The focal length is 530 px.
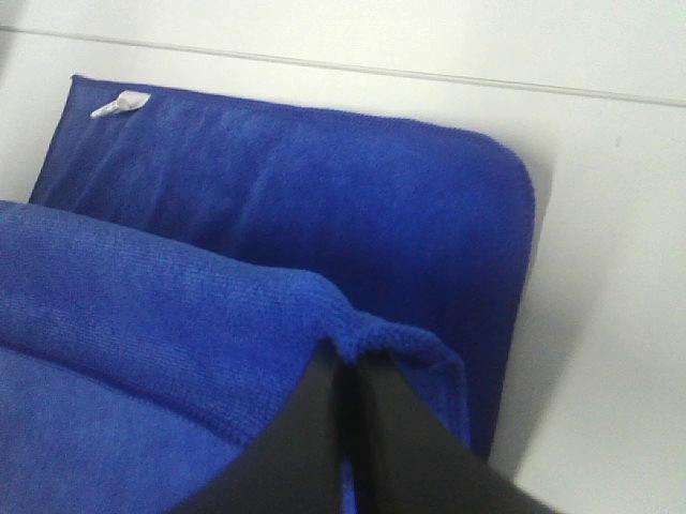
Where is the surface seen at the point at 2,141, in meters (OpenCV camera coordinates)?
(-0.230, -0.065, 0.365)

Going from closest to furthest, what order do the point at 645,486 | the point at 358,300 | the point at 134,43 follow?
the point at 645,486 < the point at 358,300 < the point at 134,43

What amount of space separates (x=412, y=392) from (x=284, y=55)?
0.23 meters

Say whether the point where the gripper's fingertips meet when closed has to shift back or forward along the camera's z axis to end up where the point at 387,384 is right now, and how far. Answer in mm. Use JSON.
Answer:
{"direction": "back", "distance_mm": 26}

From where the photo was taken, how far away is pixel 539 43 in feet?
0.75

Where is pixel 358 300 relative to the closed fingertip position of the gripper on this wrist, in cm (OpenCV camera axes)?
(0.7, -0.4, 11.6)

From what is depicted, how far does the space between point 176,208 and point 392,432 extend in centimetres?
23.4

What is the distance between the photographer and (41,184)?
1.109 feet

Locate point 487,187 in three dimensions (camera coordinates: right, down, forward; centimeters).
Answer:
(5.9, -2.1, 22.1)

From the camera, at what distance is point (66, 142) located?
33.5 centimetres

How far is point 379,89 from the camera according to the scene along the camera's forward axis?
0.839 ft

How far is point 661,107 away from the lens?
0.675 ft

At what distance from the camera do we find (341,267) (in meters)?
0.24

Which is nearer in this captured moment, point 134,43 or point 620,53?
point 620,53

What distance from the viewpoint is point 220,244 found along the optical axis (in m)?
0.27

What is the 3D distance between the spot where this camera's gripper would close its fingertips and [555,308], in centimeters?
12.1

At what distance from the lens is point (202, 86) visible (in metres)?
0.30

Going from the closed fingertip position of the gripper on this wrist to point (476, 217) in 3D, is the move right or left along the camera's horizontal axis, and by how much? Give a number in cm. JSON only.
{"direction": "right", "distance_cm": 5.5}

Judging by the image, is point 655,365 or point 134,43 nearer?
point 655,365

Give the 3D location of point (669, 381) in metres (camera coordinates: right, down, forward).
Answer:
(0.114, 0.050, 0.190)

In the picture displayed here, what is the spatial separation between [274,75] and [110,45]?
0.13 metres

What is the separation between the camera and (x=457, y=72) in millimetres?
241

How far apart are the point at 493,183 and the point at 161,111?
19.3 centimetres

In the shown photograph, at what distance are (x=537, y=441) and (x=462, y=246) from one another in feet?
0.26

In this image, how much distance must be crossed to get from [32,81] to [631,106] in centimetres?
35.8

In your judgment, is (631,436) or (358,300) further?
(358,300)

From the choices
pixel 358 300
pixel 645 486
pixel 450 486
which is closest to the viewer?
pixel 450 486
